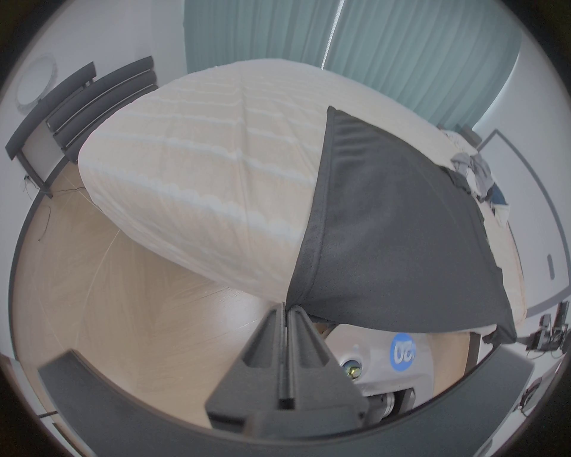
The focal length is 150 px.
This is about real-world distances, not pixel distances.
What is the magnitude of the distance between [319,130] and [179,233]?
0.29 m

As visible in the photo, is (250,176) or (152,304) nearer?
(250,176)

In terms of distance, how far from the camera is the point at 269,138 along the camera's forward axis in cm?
21.7

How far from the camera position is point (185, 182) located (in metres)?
0.16

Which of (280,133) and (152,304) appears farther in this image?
(152,304)

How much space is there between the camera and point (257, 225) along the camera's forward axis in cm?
15.8

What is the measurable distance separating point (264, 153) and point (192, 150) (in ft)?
0.33

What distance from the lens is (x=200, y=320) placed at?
43.3 centimetres

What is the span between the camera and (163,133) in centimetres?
18.9

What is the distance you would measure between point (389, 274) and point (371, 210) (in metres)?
0.08

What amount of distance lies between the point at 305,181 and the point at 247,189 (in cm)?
7.1

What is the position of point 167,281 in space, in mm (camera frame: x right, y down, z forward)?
(-427, 192, 463)

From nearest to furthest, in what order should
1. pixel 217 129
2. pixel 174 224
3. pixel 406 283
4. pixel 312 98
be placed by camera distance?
pixel 406 283
pixel 174 224
pixel 217 129
pixel 312 98

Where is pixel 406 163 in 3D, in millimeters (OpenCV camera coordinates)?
(237, -127, 238)

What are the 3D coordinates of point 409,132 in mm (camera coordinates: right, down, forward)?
(464, -359, 417)

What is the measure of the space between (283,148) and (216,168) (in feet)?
0.33

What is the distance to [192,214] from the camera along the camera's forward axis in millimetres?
160

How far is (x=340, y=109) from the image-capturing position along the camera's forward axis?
0.34 metres

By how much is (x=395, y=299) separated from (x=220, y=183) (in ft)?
0.75

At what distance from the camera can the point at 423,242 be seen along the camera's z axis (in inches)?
6.41

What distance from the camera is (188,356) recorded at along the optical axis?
36.4 cm

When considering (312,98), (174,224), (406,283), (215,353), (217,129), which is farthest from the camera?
(215,353)
